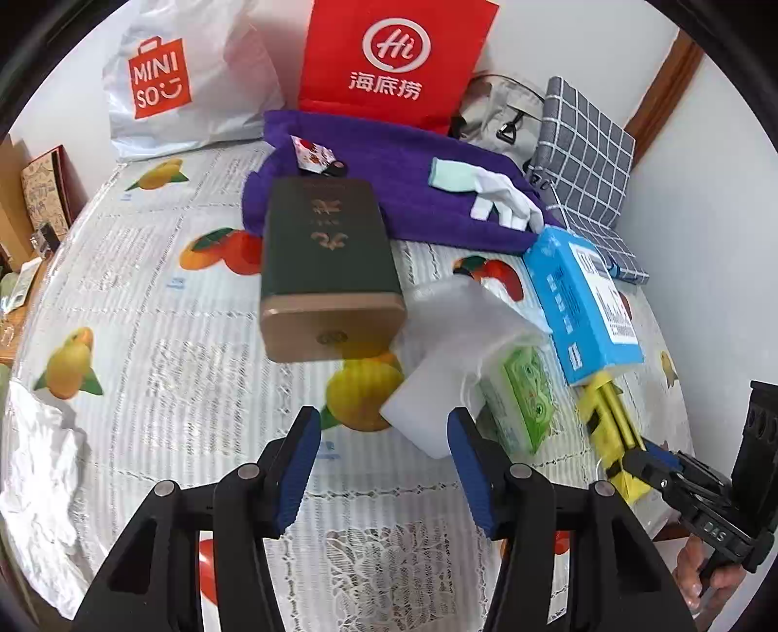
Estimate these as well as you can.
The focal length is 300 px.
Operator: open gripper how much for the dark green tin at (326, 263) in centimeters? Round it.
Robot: About 8 centimetres across.
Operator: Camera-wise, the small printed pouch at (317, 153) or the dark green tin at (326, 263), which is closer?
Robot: The dark green tin is closest.
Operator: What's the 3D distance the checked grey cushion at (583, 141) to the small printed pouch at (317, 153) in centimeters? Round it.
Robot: Straight line: 41 centimetres.
